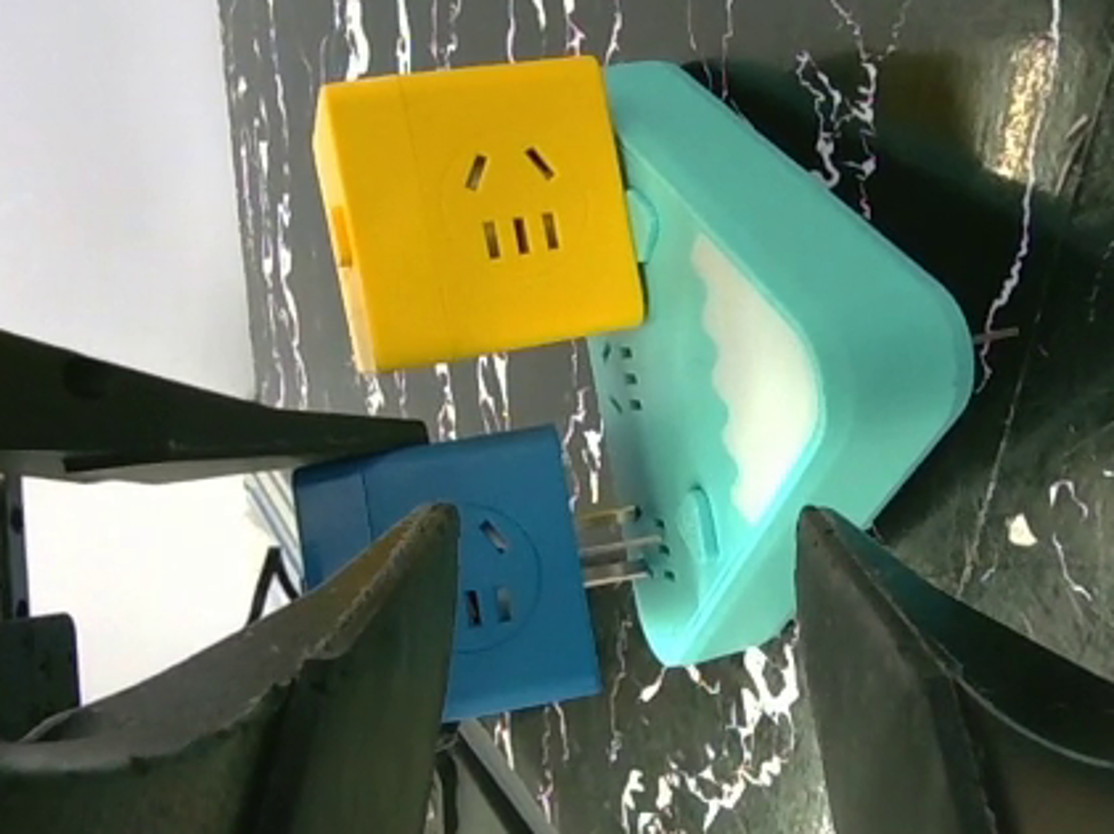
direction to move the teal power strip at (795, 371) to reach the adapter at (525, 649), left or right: left
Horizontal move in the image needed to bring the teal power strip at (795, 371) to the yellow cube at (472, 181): left.
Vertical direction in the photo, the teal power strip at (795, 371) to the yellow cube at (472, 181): up.
